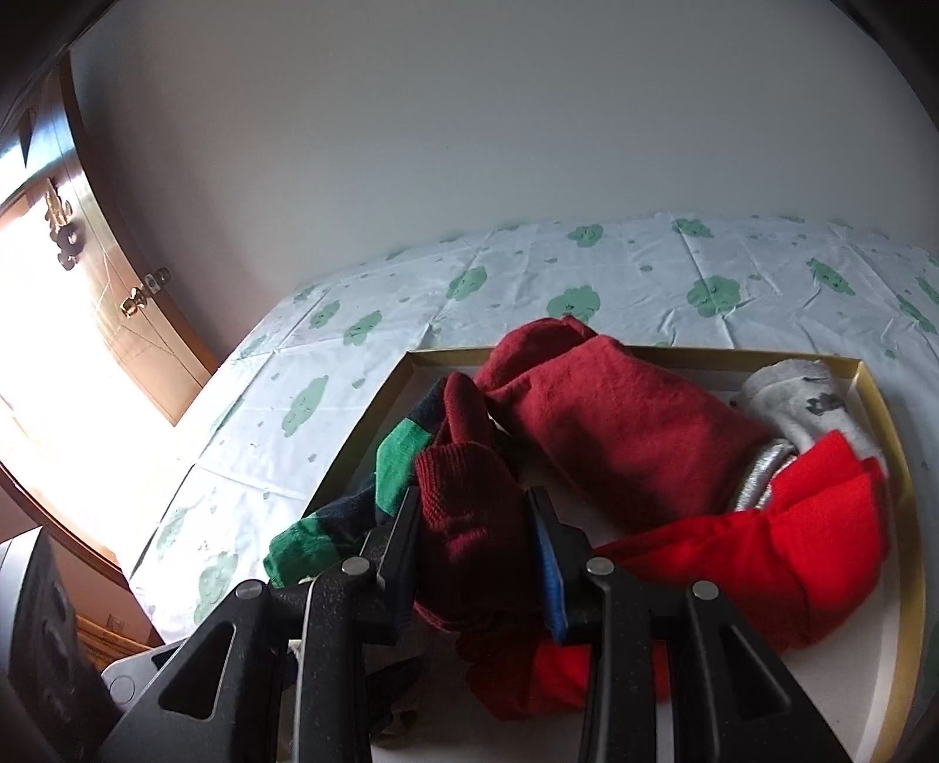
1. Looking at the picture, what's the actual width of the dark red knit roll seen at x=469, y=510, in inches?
~1.3 inches
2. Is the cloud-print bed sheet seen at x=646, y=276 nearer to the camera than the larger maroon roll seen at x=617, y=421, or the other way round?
the larger maroon roll
